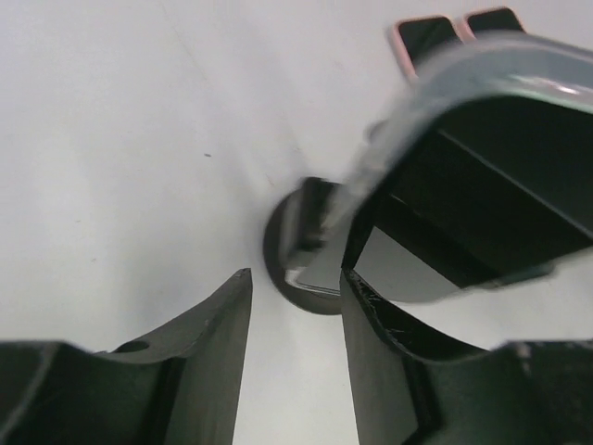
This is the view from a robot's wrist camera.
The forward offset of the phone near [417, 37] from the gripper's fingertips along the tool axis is twelve inches.
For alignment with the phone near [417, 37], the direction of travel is right.
